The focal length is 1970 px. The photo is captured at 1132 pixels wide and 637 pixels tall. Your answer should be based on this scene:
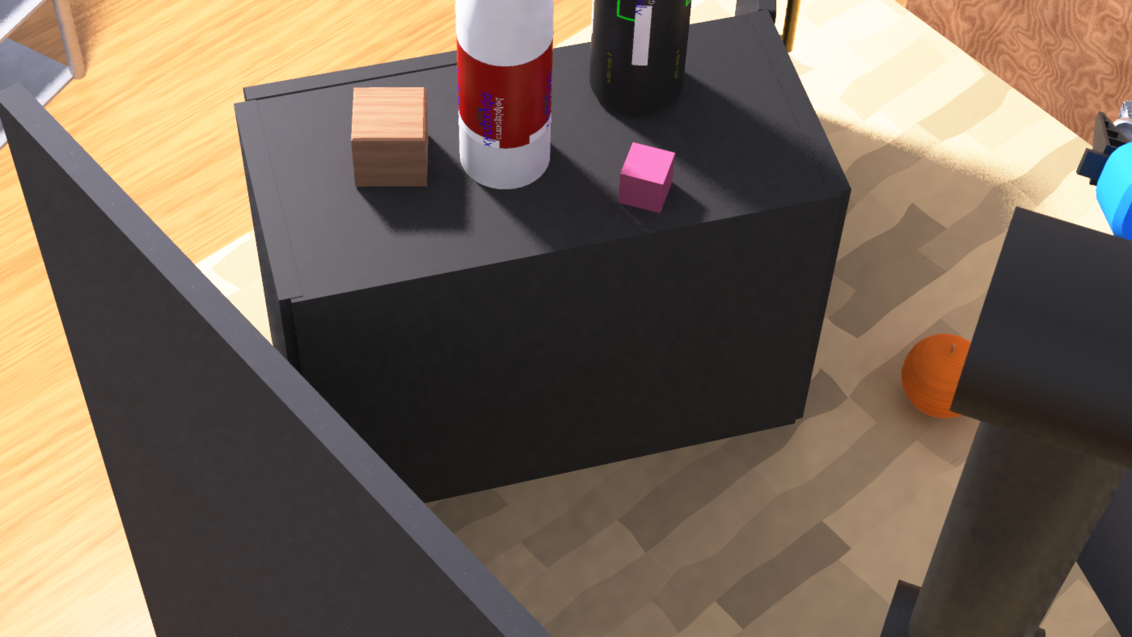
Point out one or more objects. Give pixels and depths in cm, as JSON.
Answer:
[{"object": "block", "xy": [646, 177], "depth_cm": 126.7}]

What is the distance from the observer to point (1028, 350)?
0.742 metres

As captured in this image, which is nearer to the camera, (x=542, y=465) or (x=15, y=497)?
(x=542, y=465)

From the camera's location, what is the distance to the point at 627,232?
1276 millimetres

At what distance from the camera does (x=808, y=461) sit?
1493 millimetres

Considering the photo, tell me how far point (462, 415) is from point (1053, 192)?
1.917 feet

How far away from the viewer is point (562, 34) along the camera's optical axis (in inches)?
104.93

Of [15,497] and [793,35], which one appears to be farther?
[15,497]

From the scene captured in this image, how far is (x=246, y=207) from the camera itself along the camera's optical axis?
2469mm

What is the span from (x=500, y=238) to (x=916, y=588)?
34.3cm

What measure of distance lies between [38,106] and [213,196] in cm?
115.0

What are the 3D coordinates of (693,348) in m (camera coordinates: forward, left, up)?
(1.395, -0.090, -0.021)

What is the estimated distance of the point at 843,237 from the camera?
162.7 cm

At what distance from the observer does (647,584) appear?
1.427m

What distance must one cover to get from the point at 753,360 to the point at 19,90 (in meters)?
0.548

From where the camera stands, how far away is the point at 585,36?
176.0 cm

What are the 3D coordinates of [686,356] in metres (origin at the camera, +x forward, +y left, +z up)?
(1.402, -0.086, -0.027)

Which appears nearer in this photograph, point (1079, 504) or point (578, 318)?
point (1079, 504)
